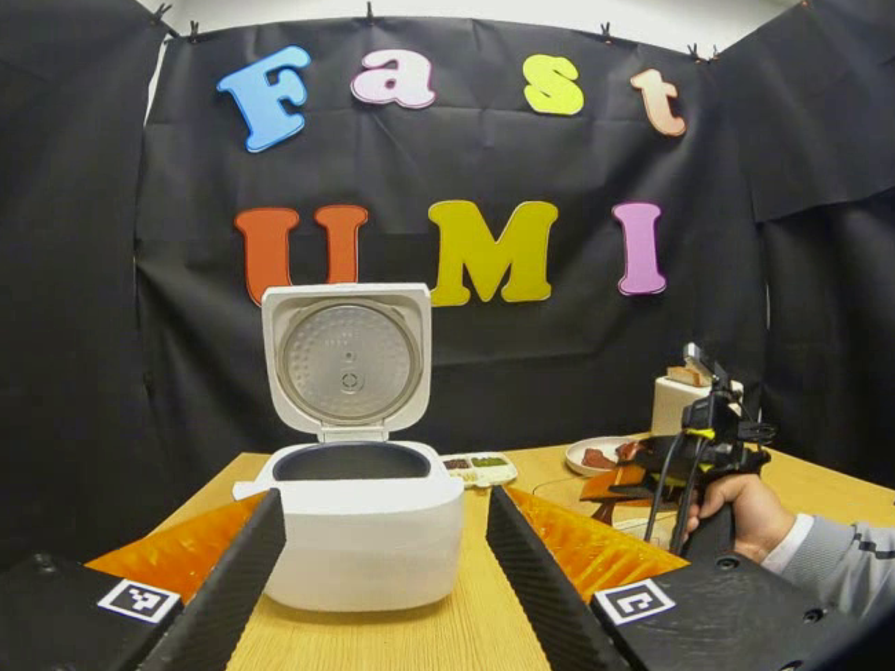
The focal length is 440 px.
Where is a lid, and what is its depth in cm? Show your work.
Pixel: (347, 332)
Endpoints: (267, 361), (428, 361)
Size in the image = 428 - 267 = 161 px
Real size ≈ 22.0 cm
Distance = focal length * real size / size in the image = 440 * 22.0 / 161 = 60.1 cm
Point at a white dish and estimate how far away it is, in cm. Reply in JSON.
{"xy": [605, 445], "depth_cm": 79.5}
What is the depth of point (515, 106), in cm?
102.2
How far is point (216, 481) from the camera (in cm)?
70.9
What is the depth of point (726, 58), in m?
0.92
